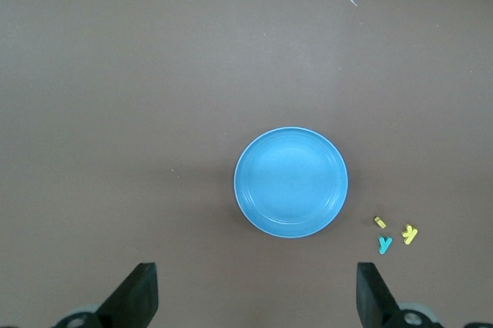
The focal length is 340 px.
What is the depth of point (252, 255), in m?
0.627
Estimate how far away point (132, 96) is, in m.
0.590
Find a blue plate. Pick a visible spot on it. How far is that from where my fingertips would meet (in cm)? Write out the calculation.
Where the fingertips would meet: at (258, 270), depth: about 16.4 cm
Blue plate: at (291, 177), depth: about 60.6 cm
Ahead = object depth - fingertip depth = 60.6 - 16.4 = 44.2 cm
Right of the fingertips: about 3.1 cm
Down from the fingertips: about 0.0 cm
Total distance = sqrt(ahead^2 + right^2 + down^2) = sqrt(44.2^2 + 3.1^2 + 0.0^2) = 44.3 cm
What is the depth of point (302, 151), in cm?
60.1
